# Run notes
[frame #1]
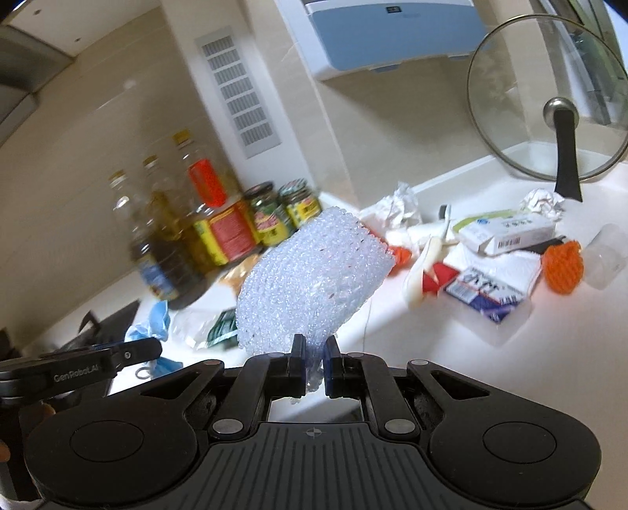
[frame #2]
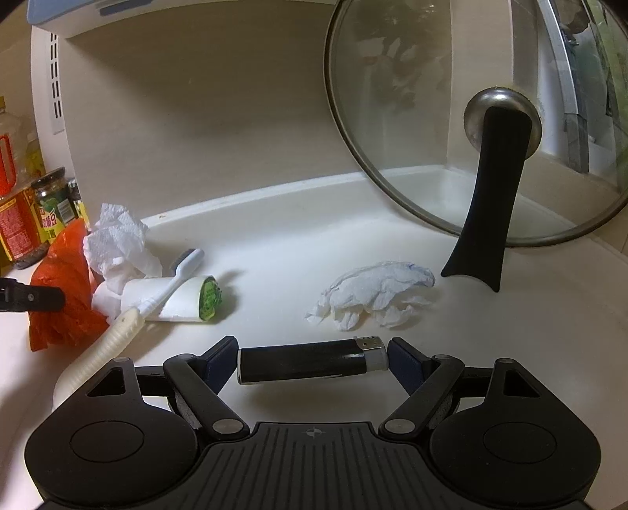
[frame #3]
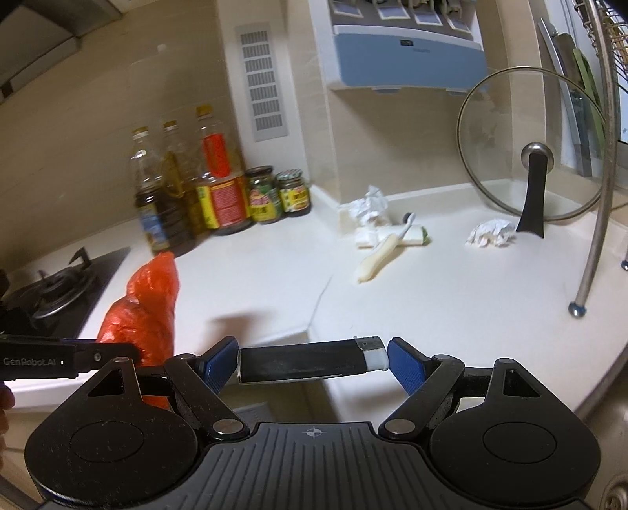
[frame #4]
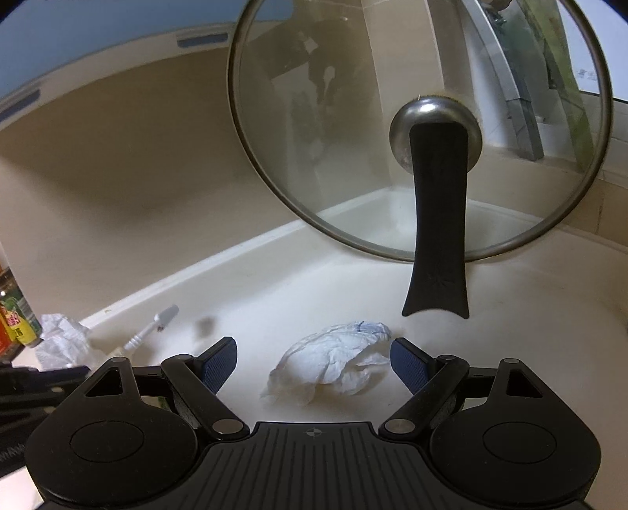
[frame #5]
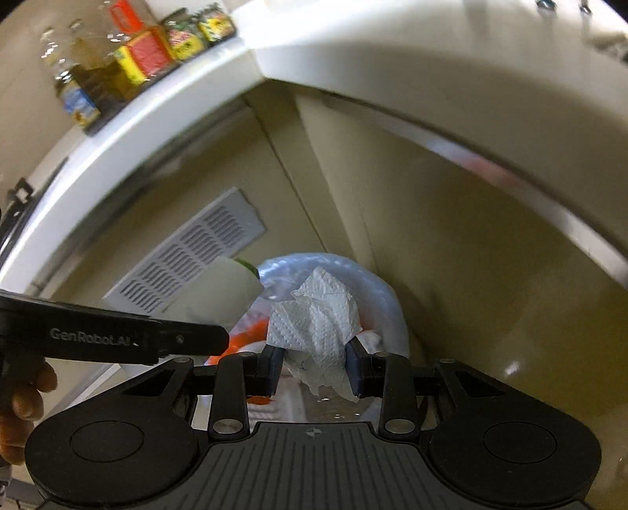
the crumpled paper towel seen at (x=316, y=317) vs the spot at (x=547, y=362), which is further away spot at (x=547, y=362)
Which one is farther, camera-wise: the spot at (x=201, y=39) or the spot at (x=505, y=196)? spot at (x=201, y=39)
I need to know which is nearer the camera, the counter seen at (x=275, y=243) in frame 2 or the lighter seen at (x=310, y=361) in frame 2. lighter
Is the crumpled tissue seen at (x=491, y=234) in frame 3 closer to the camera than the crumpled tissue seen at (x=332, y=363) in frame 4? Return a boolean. false
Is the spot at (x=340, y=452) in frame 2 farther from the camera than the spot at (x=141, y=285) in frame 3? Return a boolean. false
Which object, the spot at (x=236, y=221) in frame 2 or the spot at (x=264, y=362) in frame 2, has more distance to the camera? spot at (x=236, y=221) in frame 2
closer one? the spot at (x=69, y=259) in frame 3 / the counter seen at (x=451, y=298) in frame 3 counter seen at (x=451, y=298) in frame 3
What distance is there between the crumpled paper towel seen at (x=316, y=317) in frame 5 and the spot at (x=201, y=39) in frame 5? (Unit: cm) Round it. 62
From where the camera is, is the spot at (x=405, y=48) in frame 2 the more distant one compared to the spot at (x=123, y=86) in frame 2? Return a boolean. true
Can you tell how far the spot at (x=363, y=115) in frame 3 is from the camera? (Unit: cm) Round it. 44
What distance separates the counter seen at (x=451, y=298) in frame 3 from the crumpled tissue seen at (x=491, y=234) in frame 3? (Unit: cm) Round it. 17
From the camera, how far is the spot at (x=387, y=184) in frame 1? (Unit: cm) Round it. 43
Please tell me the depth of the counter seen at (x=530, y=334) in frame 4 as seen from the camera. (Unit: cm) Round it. 19
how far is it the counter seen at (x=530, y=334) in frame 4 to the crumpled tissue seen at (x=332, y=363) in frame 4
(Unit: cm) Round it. 17
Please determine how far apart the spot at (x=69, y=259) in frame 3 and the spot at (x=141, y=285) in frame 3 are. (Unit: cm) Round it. 66
